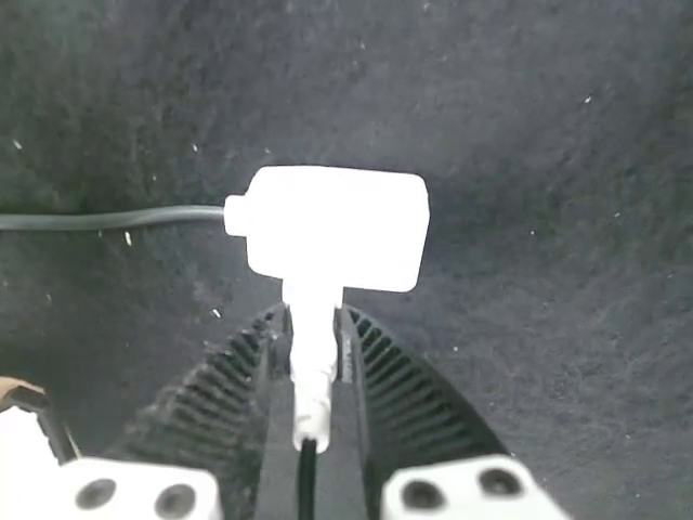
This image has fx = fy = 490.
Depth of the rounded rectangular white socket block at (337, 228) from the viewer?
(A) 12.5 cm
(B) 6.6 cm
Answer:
(A) 12.5 cm
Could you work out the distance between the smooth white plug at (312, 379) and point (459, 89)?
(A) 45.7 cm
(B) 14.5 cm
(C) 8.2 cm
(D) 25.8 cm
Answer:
(C) 8.2 cm
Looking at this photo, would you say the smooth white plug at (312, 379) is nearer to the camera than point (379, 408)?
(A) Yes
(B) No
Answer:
(B) No
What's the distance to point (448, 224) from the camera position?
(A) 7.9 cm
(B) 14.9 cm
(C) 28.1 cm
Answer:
(B) 14.9 cm
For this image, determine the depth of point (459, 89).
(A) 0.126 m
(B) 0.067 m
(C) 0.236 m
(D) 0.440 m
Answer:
(A) 0.126 m
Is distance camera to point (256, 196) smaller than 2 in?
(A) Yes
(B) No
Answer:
(B) No
